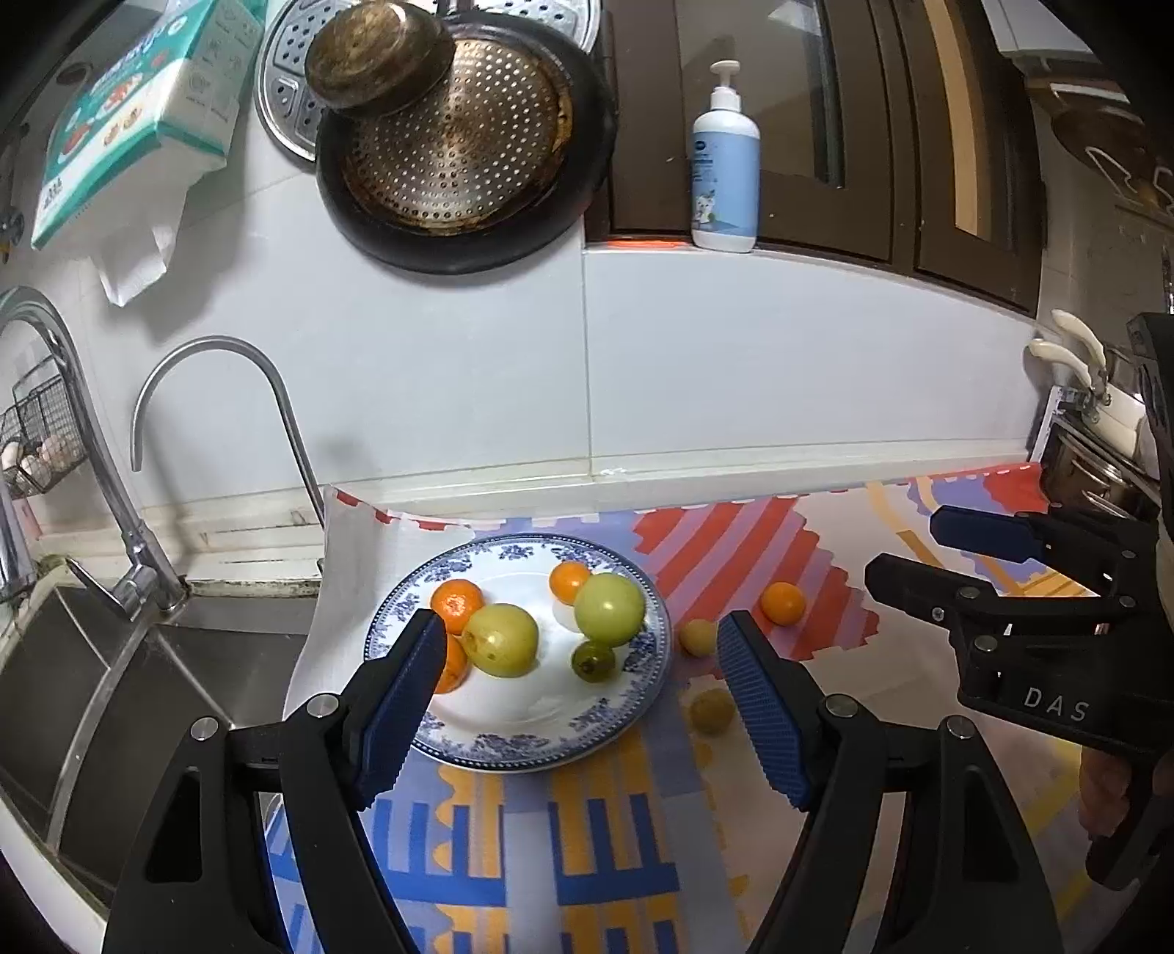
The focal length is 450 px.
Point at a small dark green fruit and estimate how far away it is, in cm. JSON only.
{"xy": [593, 661], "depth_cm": 26.4}
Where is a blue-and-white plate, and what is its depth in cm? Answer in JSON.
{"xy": [627, 715], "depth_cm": 24.1}
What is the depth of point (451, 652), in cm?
26.0
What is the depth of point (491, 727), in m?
0.24
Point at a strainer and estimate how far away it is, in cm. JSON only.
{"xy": [470, 147], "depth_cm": 22.5}
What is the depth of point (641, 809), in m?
0.20
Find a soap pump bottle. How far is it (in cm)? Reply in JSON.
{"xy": [725, 169], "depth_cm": 28.4}
